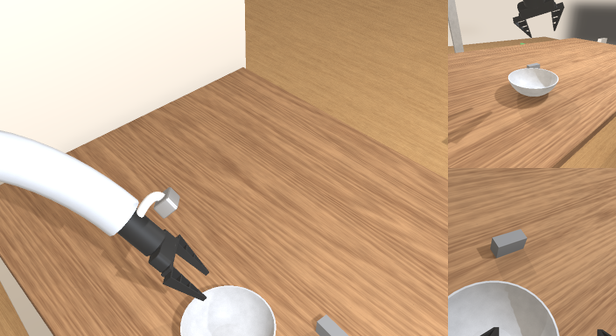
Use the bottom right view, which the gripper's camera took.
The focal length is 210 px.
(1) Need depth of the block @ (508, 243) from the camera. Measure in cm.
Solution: 38.6
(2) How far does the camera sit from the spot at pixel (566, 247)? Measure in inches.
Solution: 18.3
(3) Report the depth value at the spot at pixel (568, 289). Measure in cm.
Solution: 39.9
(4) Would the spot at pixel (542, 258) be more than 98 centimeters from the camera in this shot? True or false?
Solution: False
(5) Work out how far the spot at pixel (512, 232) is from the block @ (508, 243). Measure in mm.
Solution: 30
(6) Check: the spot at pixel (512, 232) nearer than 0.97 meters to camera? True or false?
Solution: True
